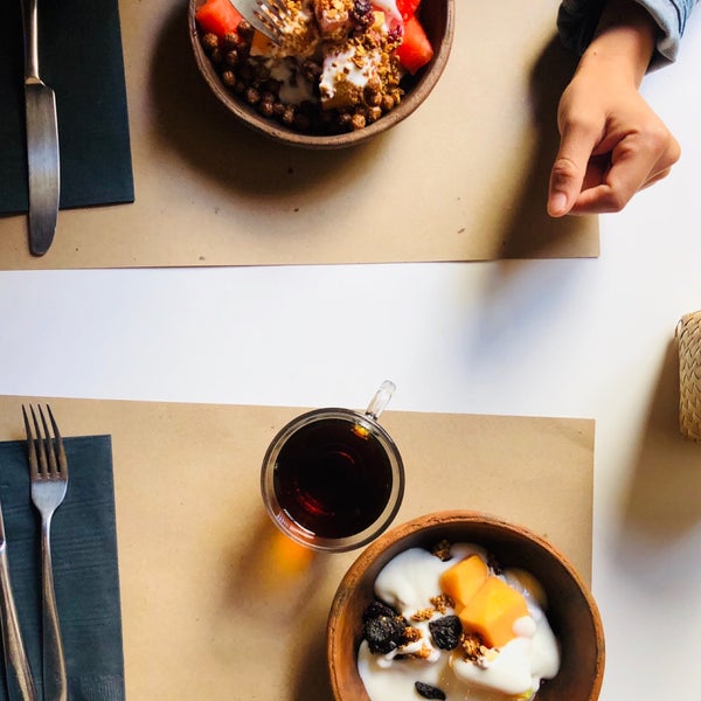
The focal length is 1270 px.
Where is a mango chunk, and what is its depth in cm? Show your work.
Position in the image: (493, 612)
Opposite edges: (481, 636), (507, 584)
Apparent size = √((507 − 481)² + (636 − 584)²) = 58 px
Real size ≈ 3.2 cm
Depth = focal length × real size ÷ apparent size = 1270 × 3.2 ÷ 58 = 70.1 cm
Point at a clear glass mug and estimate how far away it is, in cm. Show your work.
Position in the image: (334, 477)
Opposite edges: (295, 540), (391, 383)
Apparent size = √((391 − 295)² + (540 − 383)²) = 184 px
Real size ≈ 10.7 cm
Depth = focal length × real size ÷ apparent size = 1270 × 10.7 ÷ 184 = 73.9 cm
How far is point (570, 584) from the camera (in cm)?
69.5
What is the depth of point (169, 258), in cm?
76.7
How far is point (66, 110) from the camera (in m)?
0.76
